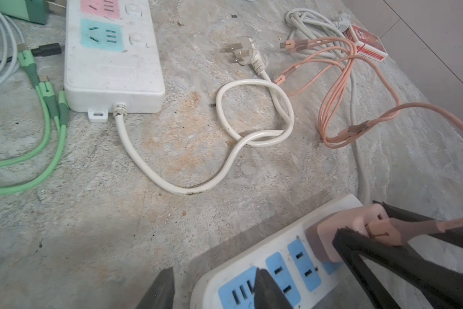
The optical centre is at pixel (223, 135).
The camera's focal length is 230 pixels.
Question: Compute the position of the long power strip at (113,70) relative to the camera in meters. Axis convention: x right, y down, z forward.
Answer: [-0.086, -0.063, 0.193]

